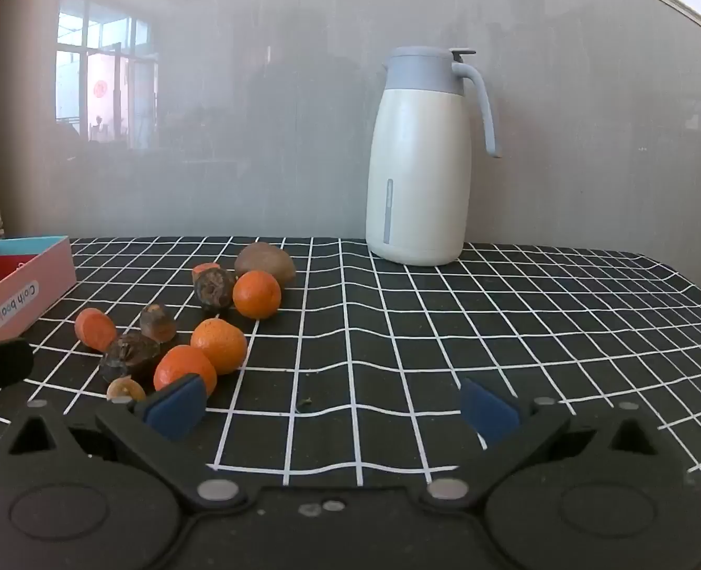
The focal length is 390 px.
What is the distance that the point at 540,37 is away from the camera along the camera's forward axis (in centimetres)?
46.8

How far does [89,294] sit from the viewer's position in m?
0.357

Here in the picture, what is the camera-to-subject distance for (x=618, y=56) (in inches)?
18.47

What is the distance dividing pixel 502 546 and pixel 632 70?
2.522ft

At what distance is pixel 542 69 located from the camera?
48.9cm

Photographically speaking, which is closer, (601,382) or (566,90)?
(601,382)

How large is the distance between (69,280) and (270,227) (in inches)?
11.94

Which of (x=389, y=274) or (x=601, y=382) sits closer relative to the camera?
(x=601, y=382)

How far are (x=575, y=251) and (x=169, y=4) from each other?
0.761 meters

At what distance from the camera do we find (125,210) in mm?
555

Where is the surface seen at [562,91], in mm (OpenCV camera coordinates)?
(340, -307, 500)

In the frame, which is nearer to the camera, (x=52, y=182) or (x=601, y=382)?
(x=601, y=382)

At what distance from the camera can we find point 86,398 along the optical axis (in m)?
0.217

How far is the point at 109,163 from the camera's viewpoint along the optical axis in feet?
1.725

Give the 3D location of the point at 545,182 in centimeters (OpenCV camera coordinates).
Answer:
(31.3, -16.3, 55.6)

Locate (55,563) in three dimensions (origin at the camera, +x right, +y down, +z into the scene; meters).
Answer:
(-0.038, 0.036, 0.030)

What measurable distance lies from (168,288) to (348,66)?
0.382 meters

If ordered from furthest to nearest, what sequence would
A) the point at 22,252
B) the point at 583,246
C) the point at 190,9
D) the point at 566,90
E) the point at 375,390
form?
1. the point at 583,246
2. the point at 566,90
3. the point at 190,9
4. the point at 22,252
5. the point at 375,390

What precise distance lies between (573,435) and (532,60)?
607 mm

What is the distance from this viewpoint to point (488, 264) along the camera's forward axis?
0.491m

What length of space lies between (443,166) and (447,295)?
5.80 inches

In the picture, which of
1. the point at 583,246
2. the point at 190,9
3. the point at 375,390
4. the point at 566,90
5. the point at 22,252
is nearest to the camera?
the point at 375,390

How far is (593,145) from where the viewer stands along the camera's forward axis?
53.1cm
